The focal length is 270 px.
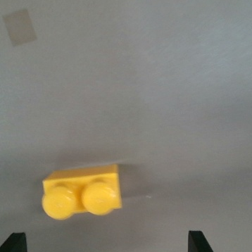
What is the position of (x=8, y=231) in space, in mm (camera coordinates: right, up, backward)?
(-115, -103, -263)

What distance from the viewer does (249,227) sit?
0.900ft

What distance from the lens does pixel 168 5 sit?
25.7 centimetres

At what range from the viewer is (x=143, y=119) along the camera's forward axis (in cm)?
26.3

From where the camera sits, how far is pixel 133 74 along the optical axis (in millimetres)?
260

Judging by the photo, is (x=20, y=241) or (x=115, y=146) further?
(x=115, y=146)

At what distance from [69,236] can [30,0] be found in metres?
0.227

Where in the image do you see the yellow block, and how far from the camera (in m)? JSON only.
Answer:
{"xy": [83, 191], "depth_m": 0.221}

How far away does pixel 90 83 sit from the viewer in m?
0.258

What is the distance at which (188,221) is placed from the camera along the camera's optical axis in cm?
27.1

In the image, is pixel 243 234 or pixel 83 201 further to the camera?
pixel 243 234

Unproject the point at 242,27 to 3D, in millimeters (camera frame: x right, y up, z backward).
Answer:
(111, 94, -262)

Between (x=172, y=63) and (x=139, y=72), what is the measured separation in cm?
3.3

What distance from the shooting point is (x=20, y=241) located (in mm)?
140

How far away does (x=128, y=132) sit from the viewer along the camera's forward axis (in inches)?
10.36

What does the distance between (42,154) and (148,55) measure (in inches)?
5.45

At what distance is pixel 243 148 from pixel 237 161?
1.4 cm
